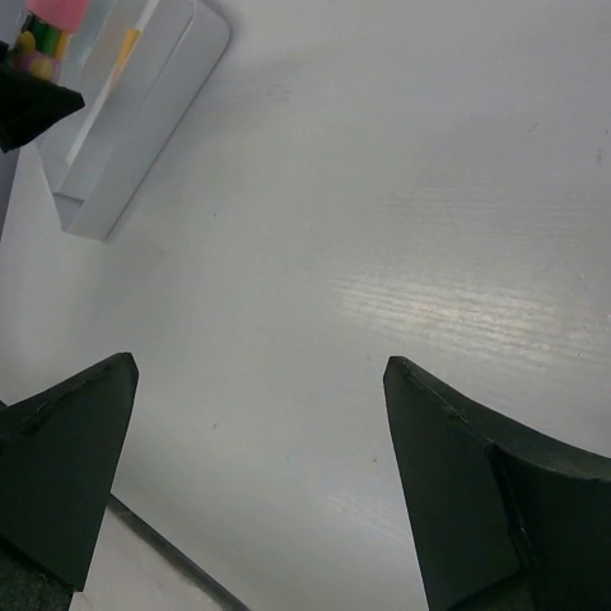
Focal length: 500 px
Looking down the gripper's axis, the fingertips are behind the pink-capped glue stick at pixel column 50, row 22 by 36.0cm.
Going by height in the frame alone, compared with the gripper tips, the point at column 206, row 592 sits lower.
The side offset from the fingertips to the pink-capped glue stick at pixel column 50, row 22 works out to 18.6cm left.
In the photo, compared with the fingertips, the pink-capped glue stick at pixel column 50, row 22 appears higher.
